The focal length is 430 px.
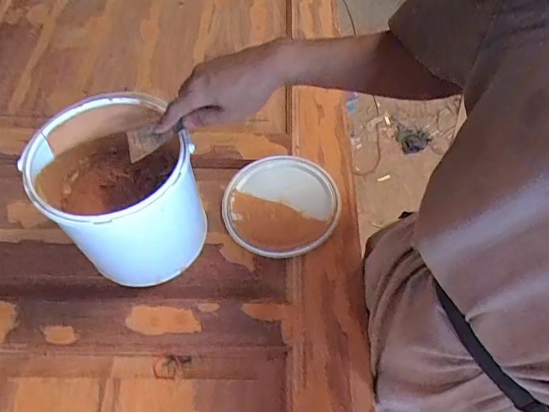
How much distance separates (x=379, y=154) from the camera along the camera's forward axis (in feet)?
6.296

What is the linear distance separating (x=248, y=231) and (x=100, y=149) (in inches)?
9.31

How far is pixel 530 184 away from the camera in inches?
10.49

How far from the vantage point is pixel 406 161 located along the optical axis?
1.913m

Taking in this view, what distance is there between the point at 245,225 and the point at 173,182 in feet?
0.649

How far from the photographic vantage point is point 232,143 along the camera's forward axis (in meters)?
0.732

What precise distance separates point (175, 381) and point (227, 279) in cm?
14.7

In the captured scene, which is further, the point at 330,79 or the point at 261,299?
the point at 261,299

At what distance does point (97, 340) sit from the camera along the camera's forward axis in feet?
1.858

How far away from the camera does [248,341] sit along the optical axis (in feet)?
1.838

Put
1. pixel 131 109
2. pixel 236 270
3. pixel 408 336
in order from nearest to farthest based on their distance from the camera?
pixel 408 336
pixel 131 109
pixel 236 270

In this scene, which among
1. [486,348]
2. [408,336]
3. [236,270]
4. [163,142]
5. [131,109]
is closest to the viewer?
[486,348]

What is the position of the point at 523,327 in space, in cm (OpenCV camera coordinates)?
(18.5, 9.0, 31.5)

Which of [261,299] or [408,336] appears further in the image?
[261,299]

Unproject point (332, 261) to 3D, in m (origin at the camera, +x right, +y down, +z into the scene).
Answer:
(0.082, 0.079, 0.606)

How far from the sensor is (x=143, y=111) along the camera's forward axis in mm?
568

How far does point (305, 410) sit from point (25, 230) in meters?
0.481

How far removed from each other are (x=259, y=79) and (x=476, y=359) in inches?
13.25

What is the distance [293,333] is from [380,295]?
5.05 inches

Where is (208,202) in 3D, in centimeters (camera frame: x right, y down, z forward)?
(-10.7, -0.6, 69.2)

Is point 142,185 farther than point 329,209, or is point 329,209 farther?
point 329,209

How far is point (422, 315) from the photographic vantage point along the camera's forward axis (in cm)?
43.1

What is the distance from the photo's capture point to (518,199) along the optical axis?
0.911ft
